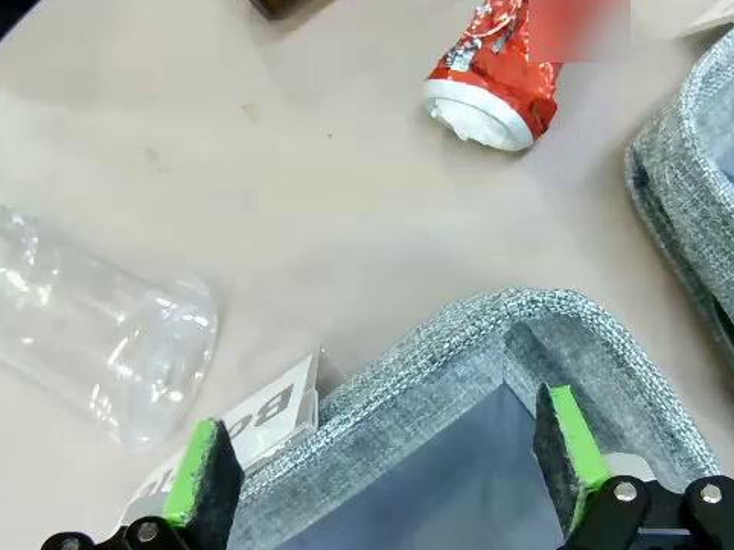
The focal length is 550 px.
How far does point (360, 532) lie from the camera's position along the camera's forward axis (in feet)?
0.78

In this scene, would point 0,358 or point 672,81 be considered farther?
point 0,358

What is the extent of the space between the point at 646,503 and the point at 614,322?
7.8cm

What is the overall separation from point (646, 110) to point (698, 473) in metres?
0.17

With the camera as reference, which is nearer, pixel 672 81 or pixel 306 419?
pixel 306 419

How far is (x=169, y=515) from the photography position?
100mm

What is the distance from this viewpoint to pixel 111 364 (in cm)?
26.7

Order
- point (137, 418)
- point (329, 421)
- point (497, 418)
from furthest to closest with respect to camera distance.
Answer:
point (137, 418) > point (497, 418) > point (329, 421)

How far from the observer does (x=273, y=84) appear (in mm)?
267

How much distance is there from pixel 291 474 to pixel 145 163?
186mm

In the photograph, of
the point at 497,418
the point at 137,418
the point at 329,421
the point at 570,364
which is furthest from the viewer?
the point at 137,418

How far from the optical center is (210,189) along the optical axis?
0.27m

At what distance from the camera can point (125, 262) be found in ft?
0.89

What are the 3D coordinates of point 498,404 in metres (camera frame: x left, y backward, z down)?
(-0.058, -0.233, 0.057)

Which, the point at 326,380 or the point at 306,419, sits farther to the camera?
the point at 326,380

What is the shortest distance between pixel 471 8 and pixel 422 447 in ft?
0.70

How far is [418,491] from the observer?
0.23m

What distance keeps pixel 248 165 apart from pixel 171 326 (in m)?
0.09

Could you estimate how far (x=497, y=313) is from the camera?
0.17 m

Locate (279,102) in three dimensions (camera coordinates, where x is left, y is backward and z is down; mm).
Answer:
(44, -265, -86)

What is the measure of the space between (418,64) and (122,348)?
0.682 feet

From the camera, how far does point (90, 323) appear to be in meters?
0.27

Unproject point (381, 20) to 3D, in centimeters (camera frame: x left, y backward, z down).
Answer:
(-0.8, -26.2, -13.0)
